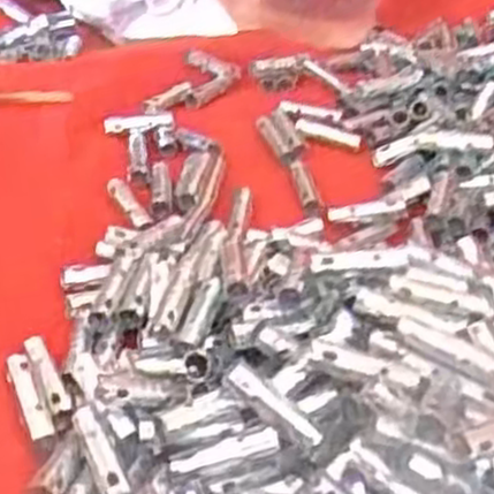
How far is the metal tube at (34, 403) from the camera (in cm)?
32.4
